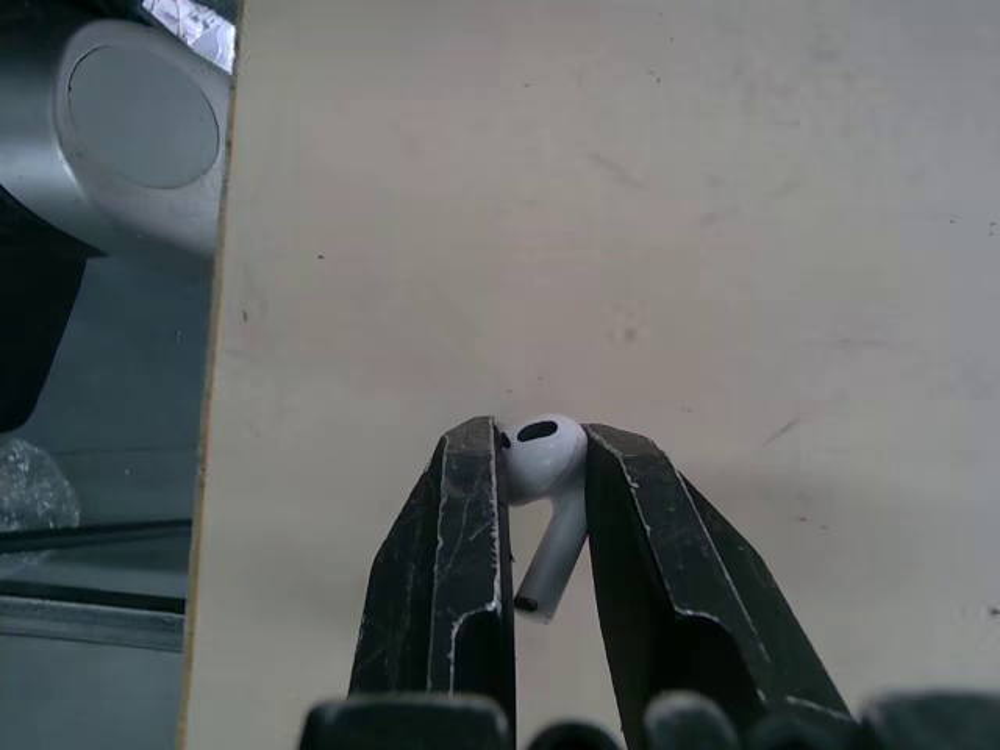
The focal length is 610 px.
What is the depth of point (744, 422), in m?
0.122
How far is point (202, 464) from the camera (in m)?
0.115
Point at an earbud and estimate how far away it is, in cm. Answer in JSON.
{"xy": [547, 446], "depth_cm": 9.3}
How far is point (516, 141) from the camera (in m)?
0.119
